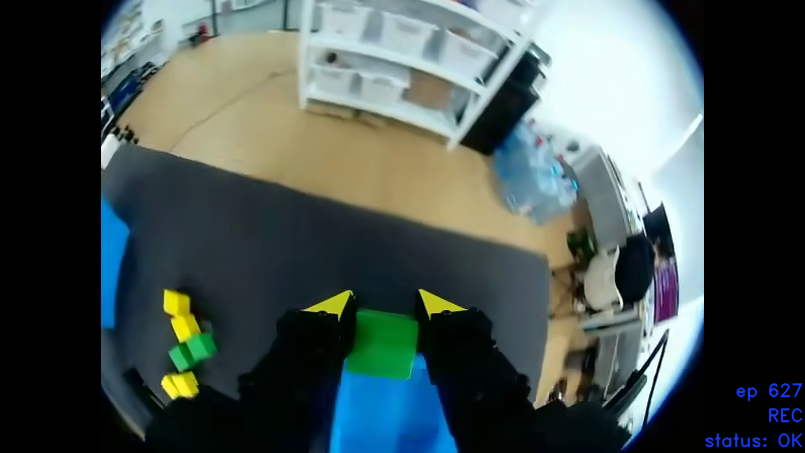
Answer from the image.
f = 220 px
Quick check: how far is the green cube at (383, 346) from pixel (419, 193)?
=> 1131 millimeters.
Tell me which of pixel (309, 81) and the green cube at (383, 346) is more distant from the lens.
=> Pixel (309, 81).
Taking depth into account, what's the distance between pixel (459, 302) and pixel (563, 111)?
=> 1935 millimeters.
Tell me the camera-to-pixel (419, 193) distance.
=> 1201 millimeters.
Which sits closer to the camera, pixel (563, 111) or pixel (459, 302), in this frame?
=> Pixel (459, 302).
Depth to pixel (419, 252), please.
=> 298 millimeters.
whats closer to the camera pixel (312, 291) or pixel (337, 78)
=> Pixel (312, 291).
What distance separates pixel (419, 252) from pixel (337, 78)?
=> 1210 millimeters.
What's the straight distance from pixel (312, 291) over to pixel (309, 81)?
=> 1417 millimeters.
